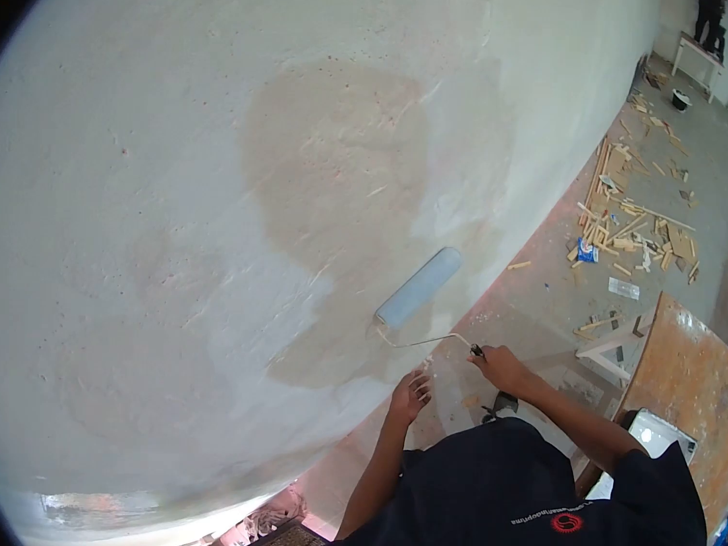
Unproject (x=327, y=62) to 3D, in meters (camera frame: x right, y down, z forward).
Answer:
(-0.040, -0.198, 0.226)

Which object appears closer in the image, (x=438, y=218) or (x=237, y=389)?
(x=237, y=389)

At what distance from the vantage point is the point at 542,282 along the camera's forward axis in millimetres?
1385

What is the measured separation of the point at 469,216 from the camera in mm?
670

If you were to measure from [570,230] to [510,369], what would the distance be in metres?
1.435

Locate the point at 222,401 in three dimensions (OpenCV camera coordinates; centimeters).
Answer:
(-24.8, 21.6, 43.0)

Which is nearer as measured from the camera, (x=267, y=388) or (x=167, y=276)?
(x=167, y=276)

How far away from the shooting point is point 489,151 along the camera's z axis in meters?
0.537

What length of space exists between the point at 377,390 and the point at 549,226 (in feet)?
4.271

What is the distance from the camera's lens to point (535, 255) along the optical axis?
56.63 inches

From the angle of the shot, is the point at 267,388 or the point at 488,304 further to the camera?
the point at 488,304

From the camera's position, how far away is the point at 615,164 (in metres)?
1.445

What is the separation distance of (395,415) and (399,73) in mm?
572

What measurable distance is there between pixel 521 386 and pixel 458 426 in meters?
1.028

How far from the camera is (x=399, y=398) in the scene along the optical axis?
1.947 feet

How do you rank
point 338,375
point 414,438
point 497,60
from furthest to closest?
point 414,438 > point 338,375 > point 497,60

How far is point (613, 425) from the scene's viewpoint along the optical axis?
0.288m

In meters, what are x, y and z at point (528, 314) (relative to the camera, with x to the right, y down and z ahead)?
(0.847, 0.214, 1.354)

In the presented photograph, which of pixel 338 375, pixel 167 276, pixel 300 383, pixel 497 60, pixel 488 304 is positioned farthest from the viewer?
pixel 488 304

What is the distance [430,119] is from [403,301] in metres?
0.393

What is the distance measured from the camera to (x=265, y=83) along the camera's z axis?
20.6 centimetres

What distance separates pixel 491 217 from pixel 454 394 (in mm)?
937

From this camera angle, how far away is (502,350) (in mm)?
480
